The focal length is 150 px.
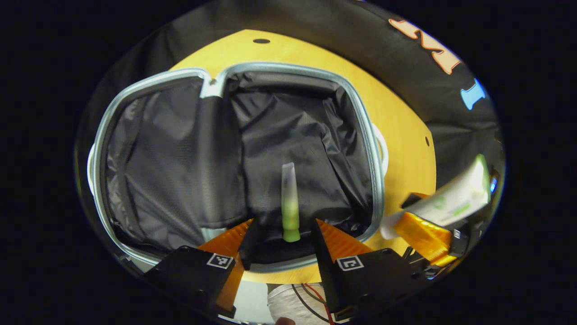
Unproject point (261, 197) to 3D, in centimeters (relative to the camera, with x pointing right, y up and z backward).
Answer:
(-3.8, -5.4, -20.0)

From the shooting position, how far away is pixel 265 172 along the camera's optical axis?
0.208m

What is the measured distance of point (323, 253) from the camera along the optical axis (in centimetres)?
8.3

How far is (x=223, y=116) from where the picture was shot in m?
0.154

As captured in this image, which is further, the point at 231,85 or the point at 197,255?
the point at 231,85

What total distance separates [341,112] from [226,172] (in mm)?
234

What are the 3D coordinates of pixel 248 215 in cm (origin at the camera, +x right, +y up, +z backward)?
(-5.6, -8.2, -18.8)

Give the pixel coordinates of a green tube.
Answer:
(289, 203)

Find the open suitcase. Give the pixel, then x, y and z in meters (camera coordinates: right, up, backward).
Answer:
(374, 180), at (0.140, -0.030, -0.203)

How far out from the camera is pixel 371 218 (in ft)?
0.624

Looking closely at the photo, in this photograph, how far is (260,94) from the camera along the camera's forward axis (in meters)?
0.229

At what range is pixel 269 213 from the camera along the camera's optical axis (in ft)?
0.652

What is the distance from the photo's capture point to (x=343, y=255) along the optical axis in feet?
0.242

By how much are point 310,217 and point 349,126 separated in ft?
0.631

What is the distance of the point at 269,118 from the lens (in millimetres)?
226

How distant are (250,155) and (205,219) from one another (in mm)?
120

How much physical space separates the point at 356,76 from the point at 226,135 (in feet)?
1.528

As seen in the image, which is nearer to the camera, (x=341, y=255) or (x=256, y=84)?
(x=341, y=255)

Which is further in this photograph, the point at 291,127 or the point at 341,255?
the point at 291,127
